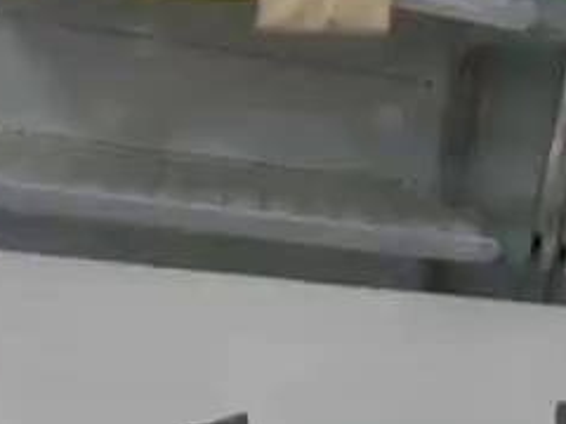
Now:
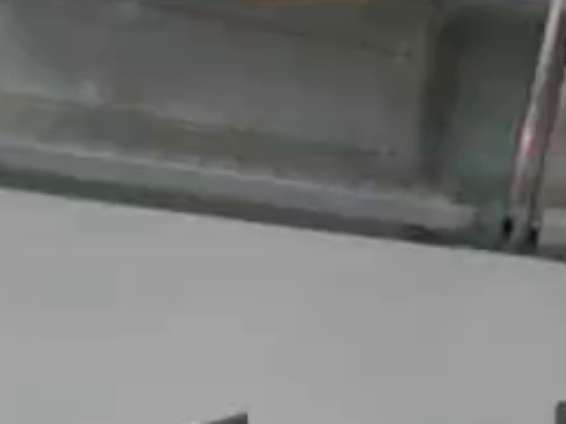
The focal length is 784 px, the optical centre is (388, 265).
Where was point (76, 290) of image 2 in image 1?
[115, 371]
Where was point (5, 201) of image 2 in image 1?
[38, 267]
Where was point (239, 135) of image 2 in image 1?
[261, 170]
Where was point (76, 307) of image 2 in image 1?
[116, 391]
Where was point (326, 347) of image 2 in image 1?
out of view
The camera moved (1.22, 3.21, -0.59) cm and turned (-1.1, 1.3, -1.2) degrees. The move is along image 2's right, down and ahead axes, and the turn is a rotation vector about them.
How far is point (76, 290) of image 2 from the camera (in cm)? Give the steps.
In image 1: (115, 371)
Lens distortion: small
Corrected for the turn = (115, 371) rotated by (1.1, -1.3, 1.2) degrees = (94, 351)
Shift in y = 351 - 290 = 61 px
Pixels from centre = 351 - 265 = 86 px
Depth = (focal length · move down - pixels from centre · move ahead) / shift = (784 · 3.21 - 86 · (-0.59)) / 61 = (2516.64 - (-50.74)) / 61 = 2567.38 / 61 = 42.1 cm
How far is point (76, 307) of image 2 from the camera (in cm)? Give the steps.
In image 1: (116, 391)
Lens distortion: small
Corrected for the turn = (116, 391) rotated by (1.1, -1.3, 1.2) degrees = (94, 371)
Shift in y = 371 - 307 = 64 px
Pixels from centre = 371 - 265 = 106 px
Depth = (focal length · move down - pixels from centre · move ahead) / shift = (784 · 3.21 - 106 · (-0.59)) / 64 = (2516.64 - (-62.54)) / 64 = 2579.18 / 64 = 40.3 cm
